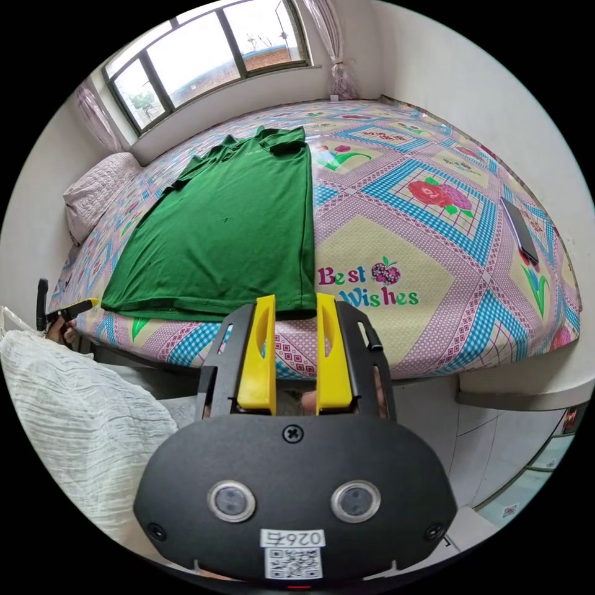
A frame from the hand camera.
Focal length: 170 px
- Need the camera-distance difference: the spot at (251,228) minus the spot at (289,368). (Unit: inches) Digits only.
= 3.8
- Need the camera-distance difference: the spot at (317,246) minus the spot at (398,290). (Unit: inches) Digits only.
= 1.7
- Need the camera-distance difference: the spot at (220,200) minus the spot at (334,206). (Unit: inches) Digits only.
= 3.2
- What depth does the camera see the spot at (171,327) at (inches)? Digits only.
= 10.8
- How far from the spot at (171,327) is the spot at (251,228) (inches)? Digits only.
= 9.6
